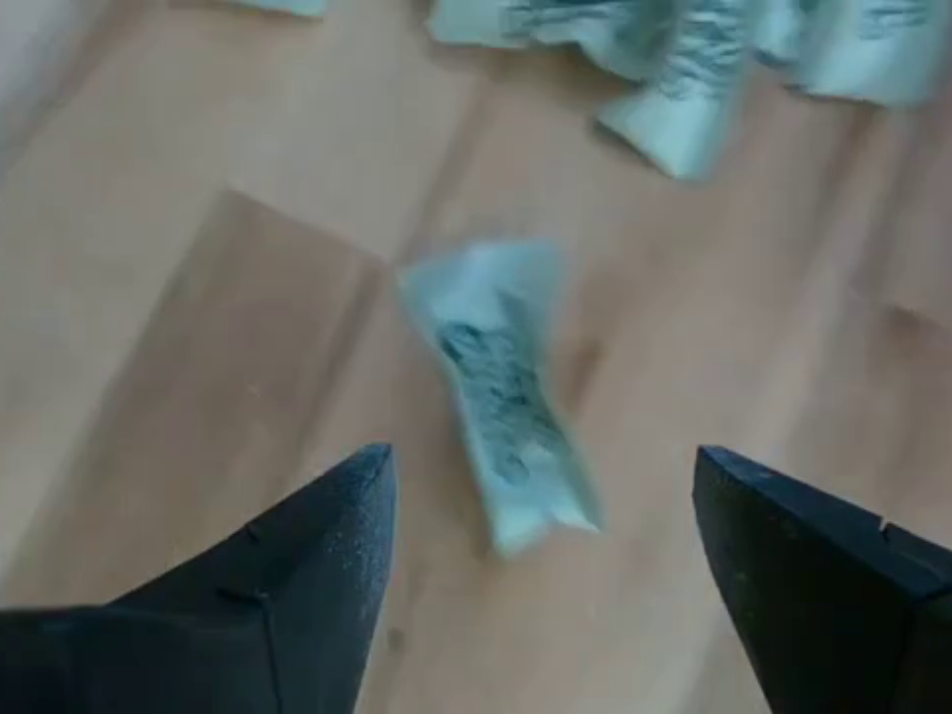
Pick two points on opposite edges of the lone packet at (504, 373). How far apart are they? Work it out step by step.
Real span ≈ 6.2 cm
Opposite edges: (470, 244), (548, 533)
Span in pixels = √((548 − 470)² + (533 − 244)²) = 299 px
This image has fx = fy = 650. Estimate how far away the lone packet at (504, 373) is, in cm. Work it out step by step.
Depth = focal length × real span ÷ span in pixels = 650 × 6.2 ÷ 299 = 13.5 cm
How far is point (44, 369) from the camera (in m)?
0.13
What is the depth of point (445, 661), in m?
0.12
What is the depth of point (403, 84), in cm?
14.2
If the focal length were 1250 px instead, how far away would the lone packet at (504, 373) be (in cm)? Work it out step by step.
Depth = focal length × real span ÷ span in pixels = 1250 × 6.2 ÷ 299 = 25.9 cm
